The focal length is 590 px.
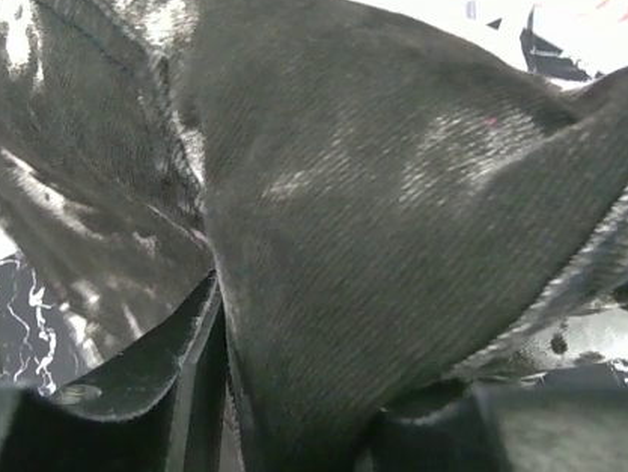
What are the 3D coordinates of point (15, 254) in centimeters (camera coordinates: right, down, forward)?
(-40.0, 2.4, 76.5)

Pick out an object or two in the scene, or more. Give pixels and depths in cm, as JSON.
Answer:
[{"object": "black trousers", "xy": [371, 177], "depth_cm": 8.8}]

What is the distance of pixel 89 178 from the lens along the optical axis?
0.15m

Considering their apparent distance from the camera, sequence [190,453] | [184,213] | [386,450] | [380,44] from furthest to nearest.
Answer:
[184,213] > [380,44] > [190,453] > [386,450]

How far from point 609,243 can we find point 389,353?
0.03 meters

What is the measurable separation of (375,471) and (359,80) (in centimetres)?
6.0

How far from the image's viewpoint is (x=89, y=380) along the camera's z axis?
0.264 ft

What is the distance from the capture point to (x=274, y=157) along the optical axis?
9.8 cm

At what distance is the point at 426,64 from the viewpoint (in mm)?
96

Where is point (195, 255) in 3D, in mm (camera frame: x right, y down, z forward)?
(-33, 5, 163)

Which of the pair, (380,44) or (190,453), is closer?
(190,453)

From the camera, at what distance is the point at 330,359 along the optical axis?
0.08 metres

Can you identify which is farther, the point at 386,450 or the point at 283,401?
the point at 283,401

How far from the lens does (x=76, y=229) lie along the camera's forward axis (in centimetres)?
16.8

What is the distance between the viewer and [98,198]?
0.16 metres

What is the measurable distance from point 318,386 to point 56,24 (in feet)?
0.34

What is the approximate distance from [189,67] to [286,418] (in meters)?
0.07

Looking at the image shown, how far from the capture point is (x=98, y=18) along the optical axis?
122mm
